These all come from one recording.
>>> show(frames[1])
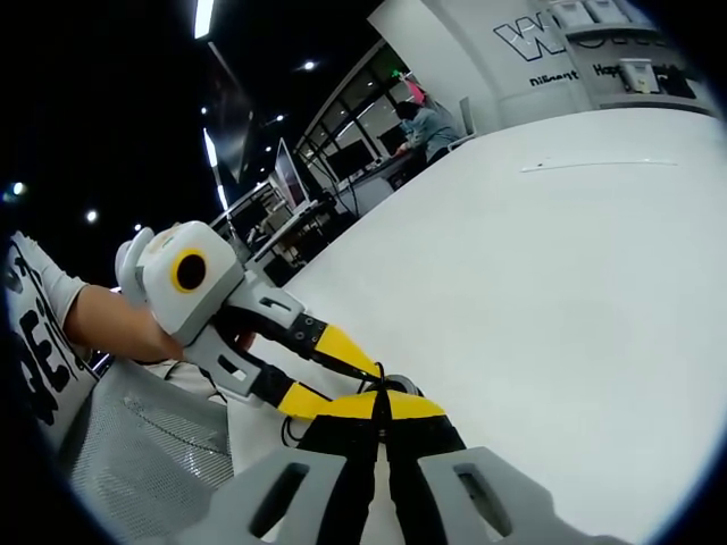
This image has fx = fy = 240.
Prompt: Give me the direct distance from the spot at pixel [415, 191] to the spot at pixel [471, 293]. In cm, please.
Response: Around 47.1 cm, point to point.

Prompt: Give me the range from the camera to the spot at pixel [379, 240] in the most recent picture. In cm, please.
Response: The spot at pixel [379, 240] in the most recent picture sits about 43.3 cm away.

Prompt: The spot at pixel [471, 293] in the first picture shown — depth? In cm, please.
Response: Approximately 18.8 cm.

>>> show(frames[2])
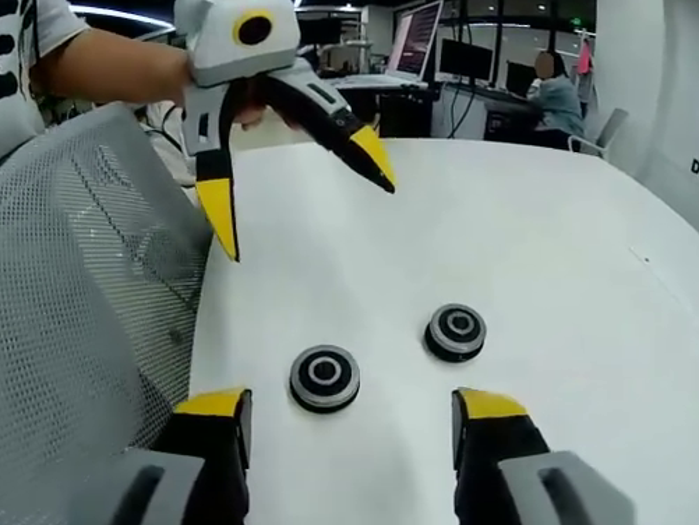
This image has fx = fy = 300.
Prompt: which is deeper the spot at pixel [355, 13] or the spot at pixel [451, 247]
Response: It would be the spot at pixel [355, 13].

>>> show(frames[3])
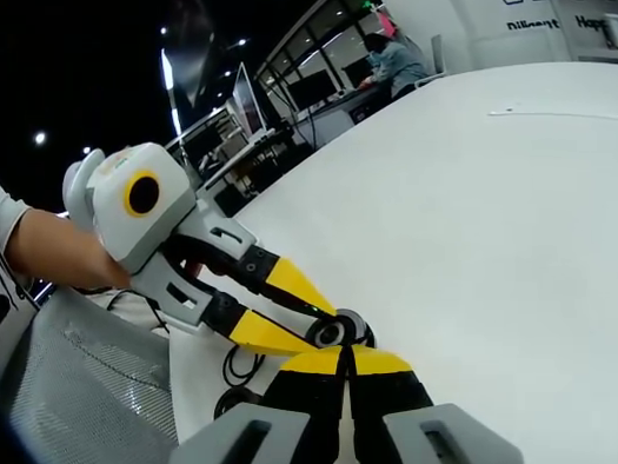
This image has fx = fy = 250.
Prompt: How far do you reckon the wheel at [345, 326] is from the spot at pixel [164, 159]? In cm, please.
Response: Roughly 13.6 cm.

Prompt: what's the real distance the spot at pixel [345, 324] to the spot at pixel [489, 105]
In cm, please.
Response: The distance is about 45.5 cm.

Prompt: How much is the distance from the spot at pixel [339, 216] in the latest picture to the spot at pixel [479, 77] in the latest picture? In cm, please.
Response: The distance is about 72.9 cm.

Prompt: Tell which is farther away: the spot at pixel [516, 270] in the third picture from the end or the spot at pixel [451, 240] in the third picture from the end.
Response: The spot at pixel [451, 240] in the third picture from the end is the farther one.

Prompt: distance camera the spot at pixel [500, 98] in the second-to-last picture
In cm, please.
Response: About 167.0 cm from the camera.

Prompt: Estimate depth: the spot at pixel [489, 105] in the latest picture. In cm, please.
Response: About 32.1 cm from the camera.

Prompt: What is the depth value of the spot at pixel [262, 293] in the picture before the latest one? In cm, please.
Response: That's 24.0 cm.

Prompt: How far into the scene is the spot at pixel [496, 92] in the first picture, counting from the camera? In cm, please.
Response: Somewhere near 139.8 cm.

